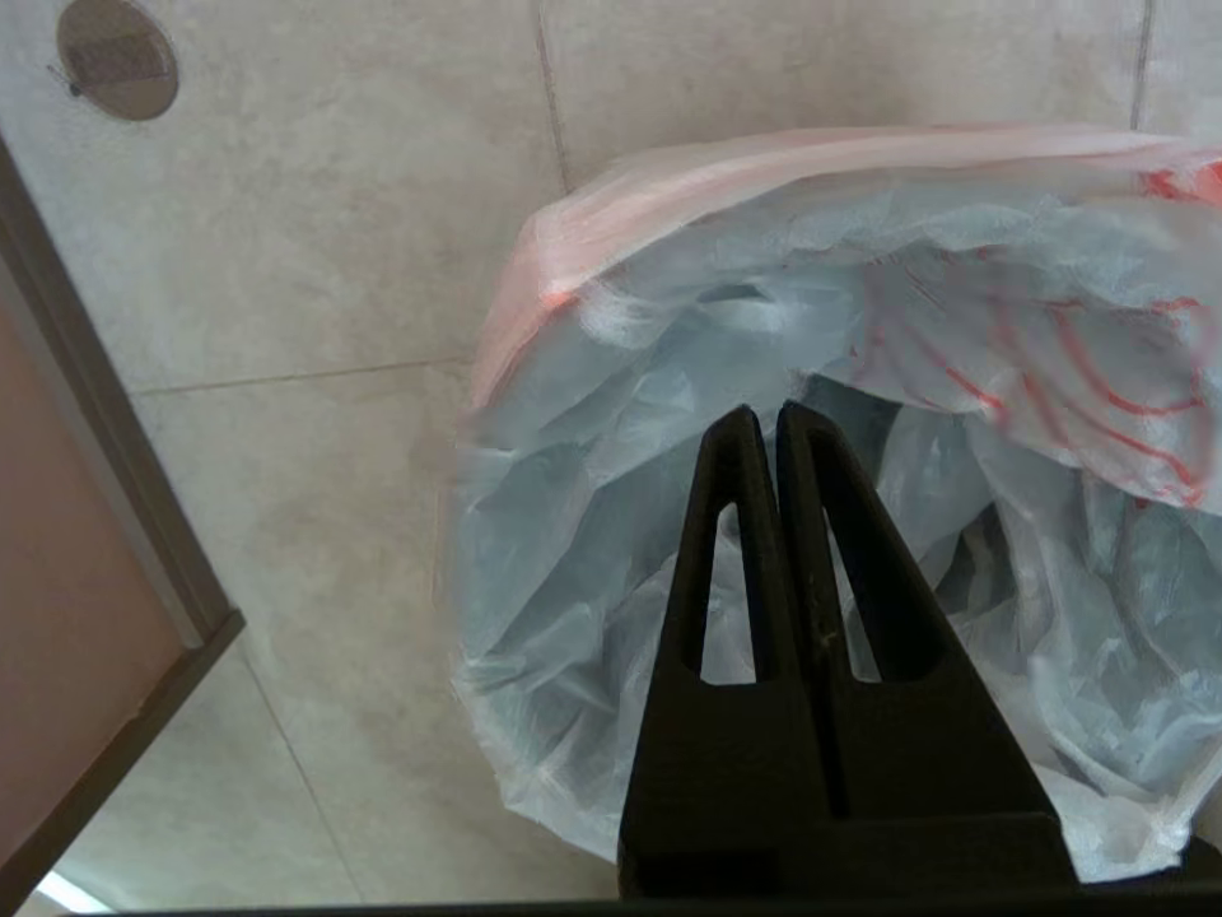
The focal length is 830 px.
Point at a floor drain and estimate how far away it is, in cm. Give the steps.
Position in the image: (119, 57)
Opposite edges: (60, 61), (177, 61)
Span in the image = 177 − 60 = 117 px
Physical span ≈ 6.3 cm
Distance from the camera = focal length × physical span ÷ span in the image = 830 × 6.3 ÷ 117 = 44.7 cm
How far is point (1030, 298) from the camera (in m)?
0.23
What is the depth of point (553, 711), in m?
0.28
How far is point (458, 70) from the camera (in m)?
0.43
